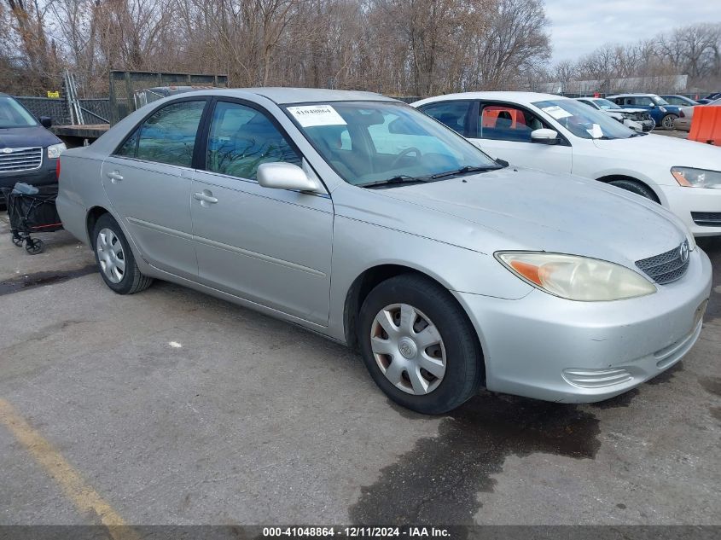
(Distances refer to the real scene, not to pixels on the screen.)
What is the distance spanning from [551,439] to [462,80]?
27.6 m

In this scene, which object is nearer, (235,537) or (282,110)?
(235,537)

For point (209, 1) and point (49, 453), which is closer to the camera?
point (49, 453)

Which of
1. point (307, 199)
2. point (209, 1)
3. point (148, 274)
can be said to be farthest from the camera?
point (209, 1)

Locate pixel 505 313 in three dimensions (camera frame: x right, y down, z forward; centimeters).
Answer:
(63, 19, 263)

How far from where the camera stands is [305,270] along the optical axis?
3357 mm

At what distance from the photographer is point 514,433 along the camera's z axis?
291cm

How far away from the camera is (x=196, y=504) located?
2.44 meters

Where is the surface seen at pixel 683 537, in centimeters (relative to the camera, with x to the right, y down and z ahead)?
(119, 98, 222)

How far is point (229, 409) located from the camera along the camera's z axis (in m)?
3.16

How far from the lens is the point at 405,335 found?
299 cm

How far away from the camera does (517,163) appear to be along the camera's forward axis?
632cm

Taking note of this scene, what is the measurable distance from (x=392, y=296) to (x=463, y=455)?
0.81 metres

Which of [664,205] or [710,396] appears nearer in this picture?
[710,396]

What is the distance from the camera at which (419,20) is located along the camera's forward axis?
87.4ft

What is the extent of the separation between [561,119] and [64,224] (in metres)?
4.93

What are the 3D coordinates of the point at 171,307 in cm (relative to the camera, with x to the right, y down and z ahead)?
(-146, 29, 466)

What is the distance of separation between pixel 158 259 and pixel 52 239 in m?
3.34

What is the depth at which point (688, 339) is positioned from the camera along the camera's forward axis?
9.84 feet

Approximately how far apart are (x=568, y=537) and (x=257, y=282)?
221 centimetres

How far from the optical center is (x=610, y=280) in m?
2.67

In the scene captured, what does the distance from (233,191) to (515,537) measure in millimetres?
2478

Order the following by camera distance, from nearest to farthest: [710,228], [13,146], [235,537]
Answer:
[235,537] < [710,228] < [13,146]
